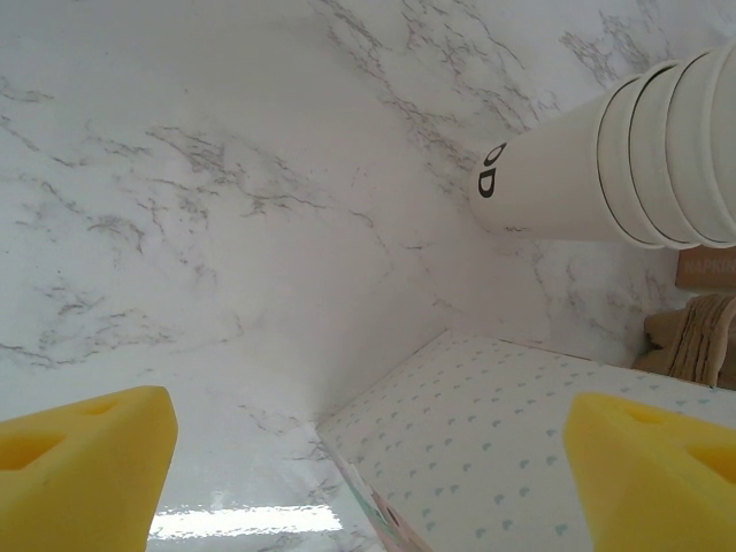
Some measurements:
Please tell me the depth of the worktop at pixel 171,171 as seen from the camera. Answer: 23 centimetres
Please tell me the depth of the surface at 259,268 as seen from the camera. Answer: 25 centimetres
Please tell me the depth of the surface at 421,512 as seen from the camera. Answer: 15 centimetres
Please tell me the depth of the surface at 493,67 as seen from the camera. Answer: 32 centimetres
